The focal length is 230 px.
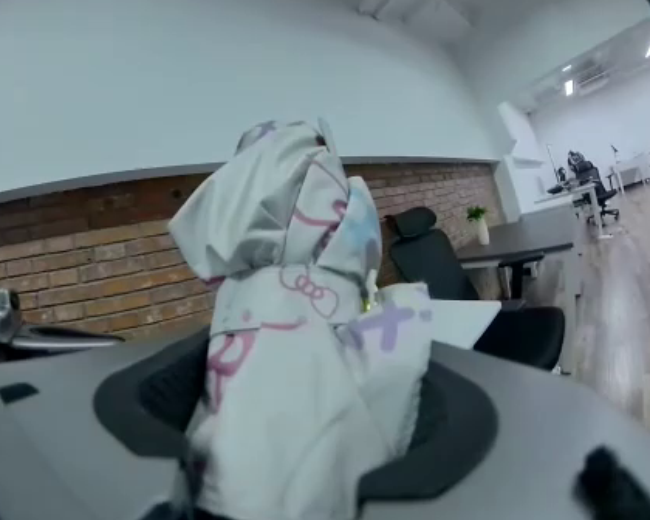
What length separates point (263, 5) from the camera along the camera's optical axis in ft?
2.62

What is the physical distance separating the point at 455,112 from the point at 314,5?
5.156 ft

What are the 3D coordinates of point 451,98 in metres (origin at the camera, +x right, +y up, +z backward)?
(1.296, 1.499, -1.828)

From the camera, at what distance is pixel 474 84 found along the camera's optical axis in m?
2.18

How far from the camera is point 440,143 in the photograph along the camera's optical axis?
1.52 m

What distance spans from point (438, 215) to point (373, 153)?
2.640 ft

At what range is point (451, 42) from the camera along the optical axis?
2.11 meters

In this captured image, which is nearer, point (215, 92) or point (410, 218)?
point (215, 92)

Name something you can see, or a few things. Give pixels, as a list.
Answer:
- umbrella (293,328)

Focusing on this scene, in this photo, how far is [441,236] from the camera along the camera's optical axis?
135.2 centimetres

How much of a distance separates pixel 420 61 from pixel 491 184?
1618 mm

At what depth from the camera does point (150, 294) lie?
2.209 feet

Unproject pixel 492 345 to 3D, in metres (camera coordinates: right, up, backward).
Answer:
(0.716, -0.387, -0.911)

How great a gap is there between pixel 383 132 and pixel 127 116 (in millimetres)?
1209

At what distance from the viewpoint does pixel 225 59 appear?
69.3 cm

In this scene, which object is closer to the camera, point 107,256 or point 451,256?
point 107,256

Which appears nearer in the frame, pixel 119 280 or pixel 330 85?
pixel 119 280

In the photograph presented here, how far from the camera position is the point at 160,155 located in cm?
57.9
